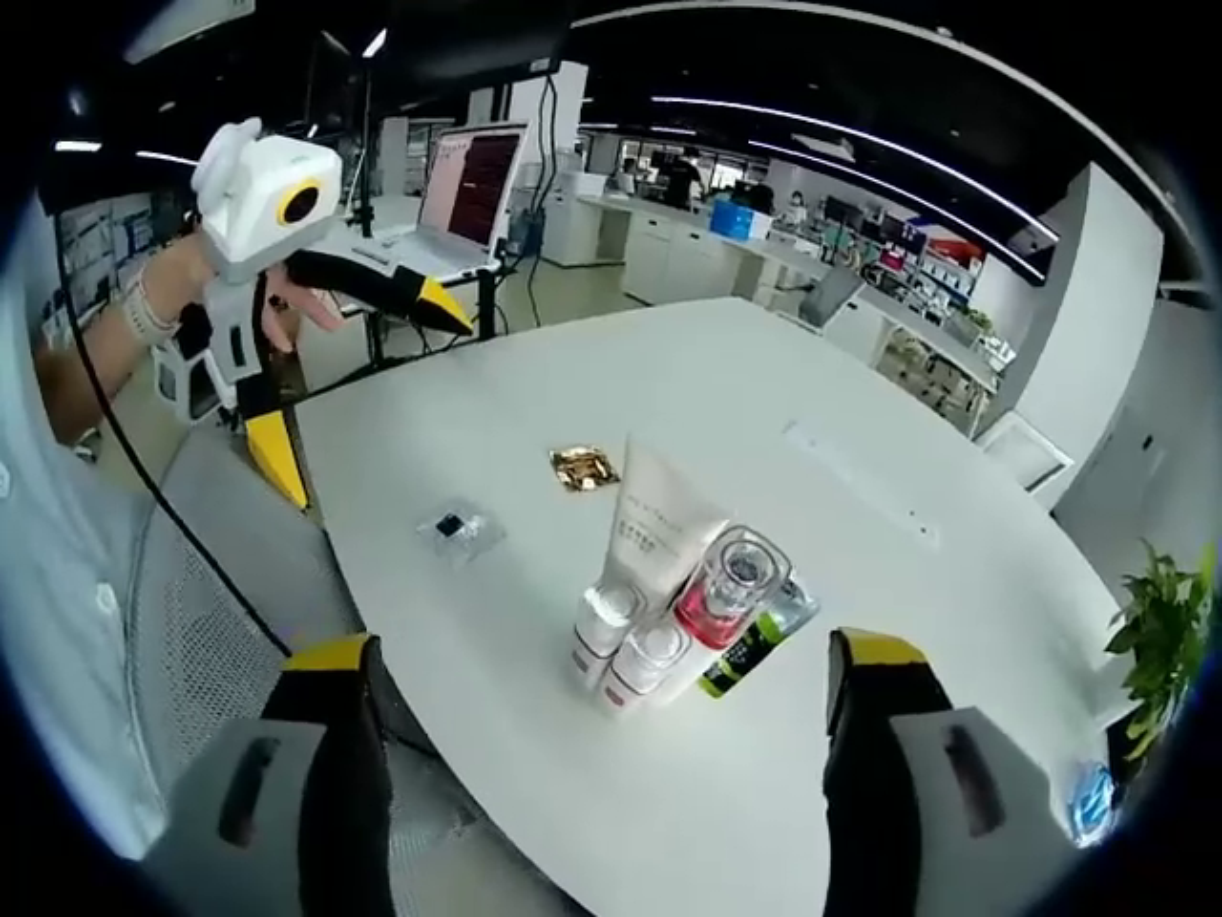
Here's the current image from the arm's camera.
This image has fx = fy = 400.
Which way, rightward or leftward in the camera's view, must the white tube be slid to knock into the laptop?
leftward
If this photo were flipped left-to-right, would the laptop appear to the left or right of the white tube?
right
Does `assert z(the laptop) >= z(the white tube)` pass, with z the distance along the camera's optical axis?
yes
